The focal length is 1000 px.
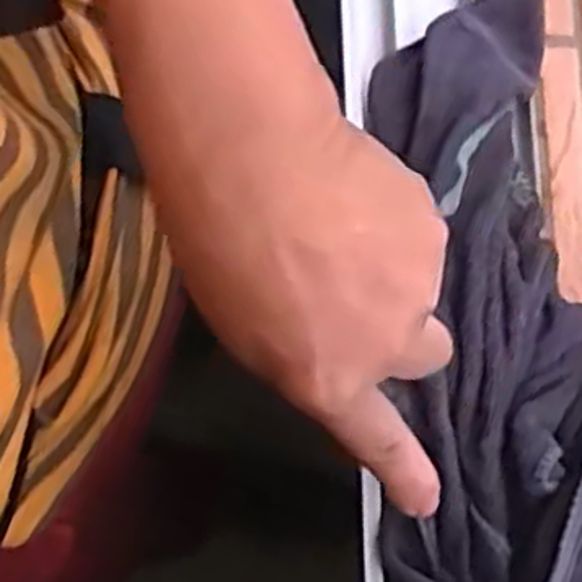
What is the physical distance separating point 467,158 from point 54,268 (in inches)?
6.19

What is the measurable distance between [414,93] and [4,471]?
20.6cm

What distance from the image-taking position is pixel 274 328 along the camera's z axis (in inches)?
11.46

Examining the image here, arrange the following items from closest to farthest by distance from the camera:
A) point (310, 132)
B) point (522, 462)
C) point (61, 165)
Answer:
point (310, 132)
point (61, 165)
point (522, 462)

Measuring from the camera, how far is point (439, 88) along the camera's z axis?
391mm

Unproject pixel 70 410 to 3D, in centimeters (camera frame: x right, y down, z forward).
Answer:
(-8.1, 4.4, 37.9)

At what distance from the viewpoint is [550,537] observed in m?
0.35

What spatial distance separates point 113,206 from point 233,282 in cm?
10.9

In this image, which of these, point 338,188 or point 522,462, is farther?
point 522,462

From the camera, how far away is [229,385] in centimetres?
101.9

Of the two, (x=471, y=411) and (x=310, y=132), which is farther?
(x=471, y=411)

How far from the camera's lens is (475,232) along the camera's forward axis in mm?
373

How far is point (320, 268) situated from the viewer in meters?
0.29

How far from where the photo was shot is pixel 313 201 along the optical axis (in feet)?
0.93

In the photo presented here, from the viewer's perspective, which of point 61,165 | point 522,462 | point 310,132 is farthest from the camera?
point 522,462

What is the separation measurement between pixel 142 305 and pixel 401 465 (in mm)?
126

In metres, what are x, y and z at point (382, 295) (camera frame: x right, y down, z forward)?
(0.027, 0.001, 0.295)

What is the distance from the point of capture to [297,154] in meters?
0.28

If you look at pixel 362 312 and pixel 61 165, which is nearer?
pixel 362 312

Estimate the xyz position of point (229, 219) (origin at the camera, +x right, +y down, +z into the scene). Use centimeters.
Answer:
(-1.7, -2.0, 28.2)

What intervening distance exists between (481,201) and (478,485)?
4.19 inches

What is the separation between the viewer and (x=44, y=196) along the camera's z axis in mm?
321

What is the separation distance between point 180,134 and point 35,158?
55 mm
